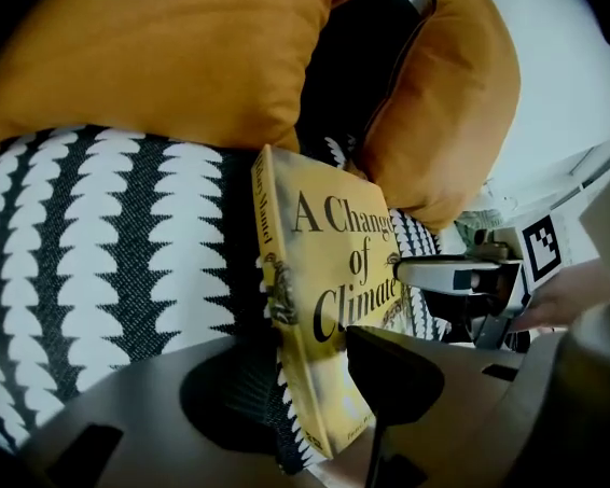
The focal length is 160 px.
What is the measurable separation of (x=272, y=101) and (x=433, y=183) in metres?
0.264

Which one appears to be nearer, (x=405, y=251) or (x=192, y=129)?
(x=192, y=129)

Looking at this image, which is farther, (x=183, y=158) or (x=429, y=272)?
(x=429, y=272)

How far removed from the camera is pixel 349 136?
0.265 meters

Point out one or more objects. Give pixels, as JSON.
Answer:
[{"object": "book", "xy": [330, 287]}]

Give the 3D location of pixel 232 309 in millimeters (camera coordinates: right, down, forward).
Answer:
(-49, 44, 100)

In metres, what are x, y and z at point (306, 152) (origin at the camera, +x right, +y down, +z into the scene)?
(0.002, -0.124, 0.204)

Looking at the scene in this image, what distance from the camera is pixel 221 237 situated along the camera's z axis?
10.7cm

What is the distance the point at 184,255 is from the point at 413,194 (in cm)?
30.8

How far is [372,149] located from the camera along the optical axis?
7.73 inches

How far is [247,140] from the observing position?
0.119 meters

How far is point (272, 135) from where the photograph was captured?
124 millimetres

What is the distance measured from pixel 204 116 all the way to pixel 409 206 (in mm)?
316

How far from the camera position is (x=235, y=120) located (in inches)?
3.91

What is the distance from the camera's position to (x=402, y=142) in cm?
17.7

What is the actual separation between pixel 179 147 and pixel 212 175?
3.6 centimetres

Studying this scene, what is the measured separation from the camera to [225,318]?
0.096m

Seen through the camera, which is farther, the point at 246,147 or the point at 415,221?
the point at 415,221
